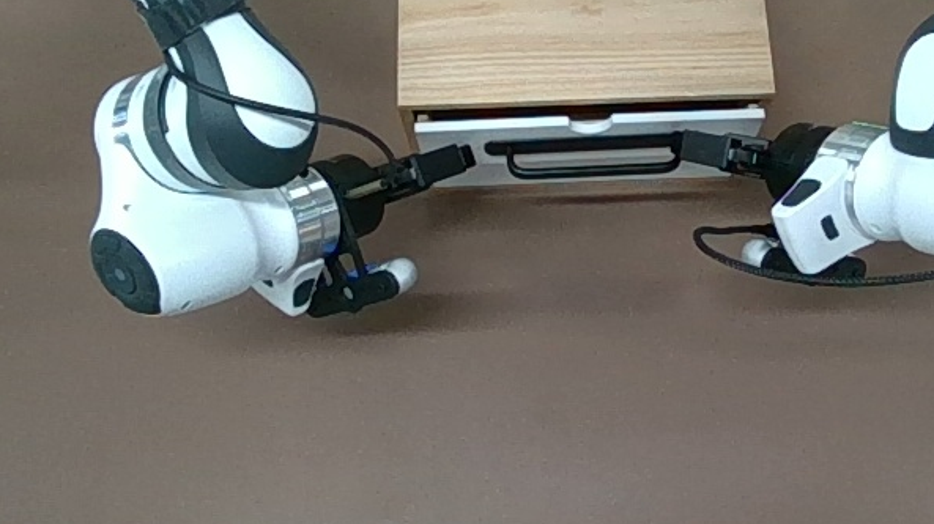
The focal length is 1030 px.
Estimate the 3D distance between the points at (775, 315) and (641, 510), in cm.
25.2
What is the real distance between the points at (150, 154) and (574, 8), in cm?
43.0
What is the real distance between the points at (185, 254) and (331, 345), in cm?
37.6
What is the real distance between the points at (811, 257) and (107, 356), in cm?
73.3
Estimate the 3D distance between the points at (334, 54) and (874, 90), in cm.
62.9
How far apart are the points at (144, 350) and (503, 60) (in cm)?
49.3
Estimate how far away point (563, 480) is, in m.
1.041
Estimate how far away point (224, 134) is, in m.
0.668
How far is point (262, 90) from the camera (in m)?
0.677
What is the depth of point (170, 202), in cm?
73.8
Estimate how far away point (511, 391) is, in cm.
106.9
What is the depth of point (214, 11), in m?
0.667
